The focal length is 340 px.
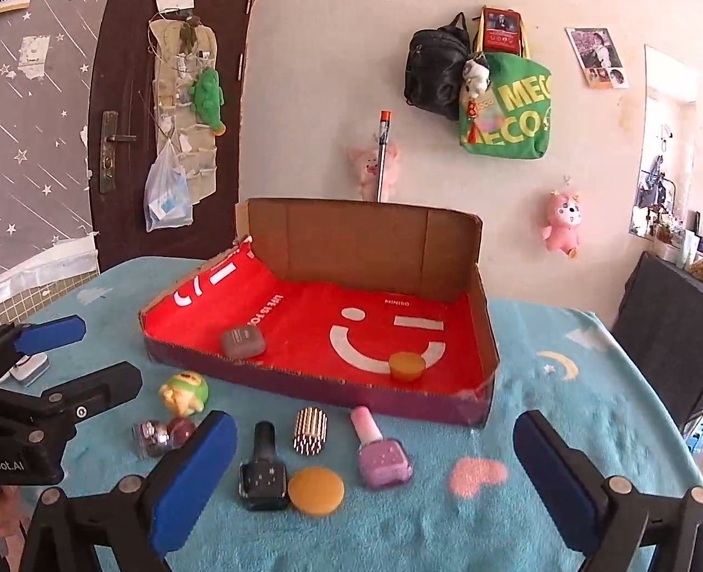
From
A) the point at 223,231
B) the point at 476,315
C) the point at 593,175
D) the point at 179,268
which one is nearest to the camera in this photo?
the point at 476,315

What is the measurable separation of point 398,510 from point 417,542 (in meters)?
0.03

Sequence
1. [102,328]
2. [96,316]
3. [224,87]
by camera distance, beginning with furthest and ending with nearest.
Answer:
[224,87], [96,316], [102,328]

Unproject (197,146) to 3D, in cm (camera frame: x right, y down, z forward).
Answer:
(-60.0, -54.9, 113.4)

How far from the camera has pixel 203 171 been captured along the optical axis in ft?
3.98

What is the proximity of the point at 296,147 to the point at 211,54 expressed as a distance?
1.907ft

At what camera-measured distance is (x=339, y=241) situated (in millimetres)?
503

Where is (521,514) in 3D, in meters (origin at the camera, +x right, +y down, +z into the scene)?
(0.120, 0.160, 0.176)

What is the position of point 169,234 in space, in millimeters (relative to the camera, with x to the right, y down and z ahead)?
(-693, -209, 1142)

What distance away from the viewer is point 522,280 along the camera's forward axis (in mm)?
1264

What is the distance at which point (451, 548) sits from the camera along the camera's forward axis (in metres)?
0.16

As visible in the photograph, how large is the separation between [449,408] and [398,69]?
1299mm

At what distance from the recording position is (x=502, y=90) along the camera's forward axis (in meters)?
0.89

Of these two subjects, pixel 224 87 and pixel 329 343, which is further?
pixel 224 87

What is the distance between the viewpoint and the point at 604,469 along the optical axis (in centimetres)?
19.5

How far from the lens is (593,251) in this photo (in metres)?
1.11

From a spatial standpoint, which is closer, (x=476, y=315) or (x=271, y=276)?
(x=476, y=315)

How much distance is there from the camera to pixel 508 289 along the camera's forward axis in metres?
1.30

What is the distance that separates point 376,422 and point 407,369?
2.51 inches

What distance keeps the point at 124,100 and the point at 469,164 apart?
125.0 cm

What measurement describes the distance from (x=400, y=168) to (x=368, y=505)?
1250 millimetres

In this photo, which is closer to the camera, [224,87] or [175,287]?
[175,287]

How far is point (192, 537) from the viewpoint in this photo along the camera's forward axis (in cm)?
15.7
